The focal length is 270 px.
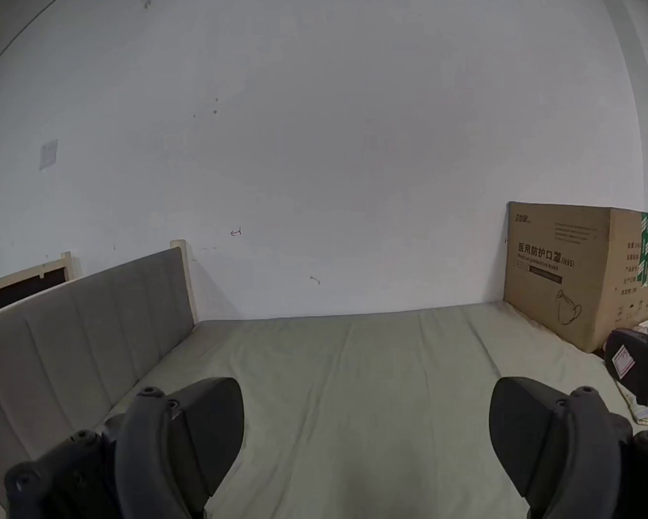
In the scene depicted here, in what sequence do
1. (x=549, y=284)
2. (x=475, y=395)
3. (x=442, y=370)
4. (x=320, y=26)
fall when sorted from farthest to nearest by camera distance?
(x=320, y=26)
(x=549, y=284)
(x=442, y=370)
(x=475, y=395)

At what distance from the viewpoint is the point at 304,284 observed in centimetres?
118.3

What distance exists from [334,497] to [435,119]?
1.302m

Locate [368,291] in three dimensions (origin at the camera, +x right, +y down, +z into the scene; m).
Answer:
(0.191, 0.141, 1.181)

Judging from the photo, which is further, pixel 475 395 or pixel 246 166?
pixel 246 166

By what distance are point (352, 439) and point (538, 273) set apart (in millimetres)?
964

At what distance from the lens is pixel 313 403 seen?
2.052 feet

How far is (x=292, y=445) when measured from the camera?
1.602 ft

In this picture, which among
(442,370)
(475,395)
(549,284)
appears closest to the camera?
(475,395)

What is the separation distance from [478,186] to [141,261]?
139.3 centimetres

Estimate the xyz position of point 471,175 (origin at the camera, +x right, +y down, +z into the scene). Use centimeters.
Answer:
(64.7, -38.0, 106.5)

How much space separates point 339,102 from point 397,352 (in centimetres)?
99.1

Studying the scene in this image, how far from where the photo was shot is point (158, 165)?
1.101m

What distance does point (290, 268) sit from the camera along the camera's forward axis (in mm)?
1172

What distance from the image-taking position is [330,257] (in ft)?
3.799

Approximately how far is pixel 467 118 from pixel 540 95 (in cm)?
50.4

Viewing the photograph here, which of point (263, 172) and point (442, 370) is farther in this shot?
point (263, 172)

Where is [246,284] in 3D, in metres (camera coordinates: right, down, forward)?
(-0.345, 0.111, 1.192)

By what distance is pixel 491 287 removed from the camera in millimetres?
1162

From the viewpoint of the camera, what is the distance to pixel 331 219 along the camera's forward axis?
44.41 inches

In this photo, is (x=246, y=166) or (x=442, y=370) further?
(x=246, y=166)

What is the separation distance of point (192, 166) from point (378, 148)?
2.663 ft

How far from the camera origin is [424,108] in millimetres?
1017
